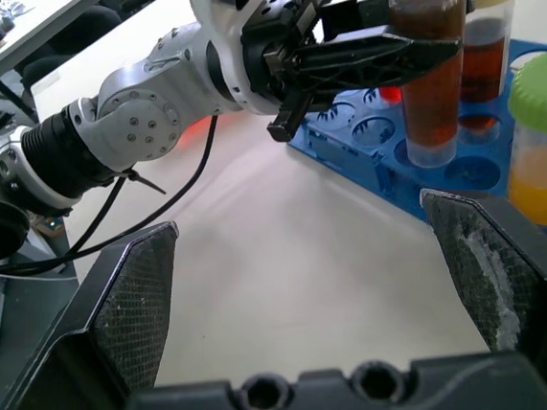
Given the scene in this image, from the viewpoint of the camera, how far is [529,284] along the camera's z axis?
0.198 ft

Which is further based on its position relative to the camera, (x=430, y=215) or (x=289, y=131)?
(x=289, y=131)

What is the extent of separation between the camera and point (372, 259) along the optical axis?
25.2cm

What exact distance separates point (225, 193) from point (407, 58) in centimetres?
20.6

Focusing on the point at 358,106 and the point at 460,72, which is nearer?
the point at 460,72

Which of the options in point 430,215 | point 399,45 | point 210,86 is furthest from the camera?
point 210,86

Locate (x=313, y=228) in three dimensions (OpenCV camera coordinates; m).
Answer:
(0.031, 0.018, 0.282)

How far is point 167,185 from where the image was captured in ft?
1.191

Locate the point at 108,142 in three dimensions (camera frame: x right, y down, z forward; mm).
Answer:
(-108, -41, 244)

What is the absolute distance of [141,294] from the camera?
0.249 feet

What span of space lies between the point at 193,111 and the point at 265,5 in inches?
3.21

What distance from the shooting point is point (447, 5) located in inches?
6.11

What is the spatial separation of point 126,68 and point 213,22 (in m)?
0.085

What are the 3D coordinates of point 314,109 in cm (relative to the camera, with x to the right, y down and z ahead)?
(2.5, -5.8, 22.7)

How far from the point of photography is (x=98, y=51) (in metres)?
0.683

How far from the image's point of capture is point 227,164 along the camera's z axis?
1.175 ft

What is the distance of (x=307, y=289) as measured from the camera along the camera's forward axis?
0.252 metres

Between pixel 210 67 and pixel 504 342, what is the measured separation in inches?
7.93

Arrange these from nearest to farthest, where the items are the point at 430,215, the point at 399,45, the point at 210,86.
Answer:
the point at 430,215, the point at 399,45, the point at 210,86

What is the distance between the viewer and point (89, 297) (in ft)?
0.212

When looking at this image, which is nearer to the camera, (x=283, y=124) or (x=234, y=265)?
(x=283, y=124)

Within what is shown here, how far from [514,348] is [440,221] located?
0.115ft

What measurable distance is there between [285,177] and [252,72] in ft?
0.442
